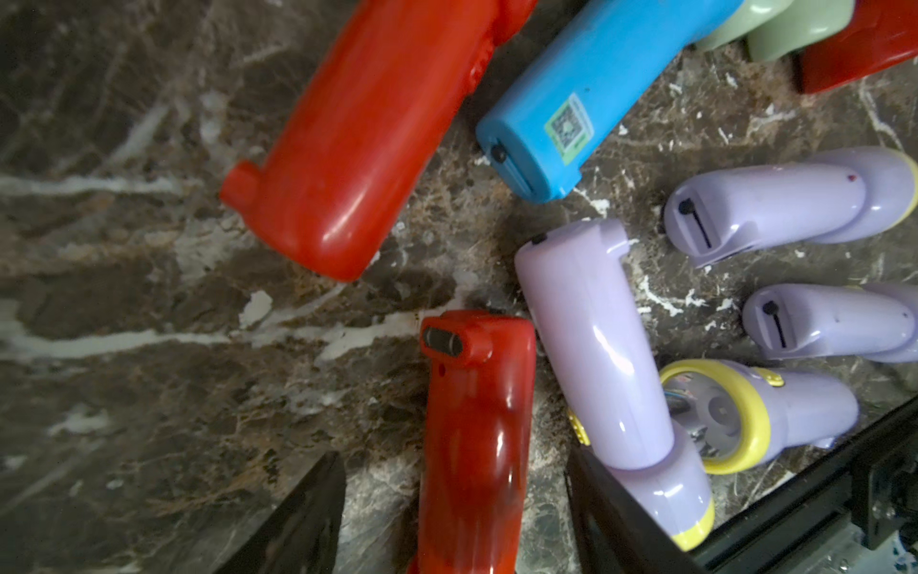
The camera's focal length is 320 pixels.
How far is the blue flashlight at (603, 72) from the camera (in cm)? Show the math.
True span ≈ 3.4 cm
Edge pixels: (561, 33), (635, 102)
Span in pixels = √((635 − 561)² + (102 − 33)²) = 101 px
Depth = focal length × true span / span in pixels = 320 × 3.4 / 101 = 10.8 cm
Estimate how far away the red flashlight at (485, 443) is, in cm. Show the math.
True span ≈ 3.4 cm
Edge pixels: (424, 441), (529, 445)
Span in pixels = √((529 − 424)² + (445 − 441)²) = 105 px
Depth = focal length × true span / span in pixels = 320 × 3.4 / 105 = 10.4 cm
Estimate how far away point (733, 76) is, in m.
0.171
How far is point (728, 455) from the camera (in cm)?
13.1
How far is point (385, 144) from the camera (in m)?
0.082
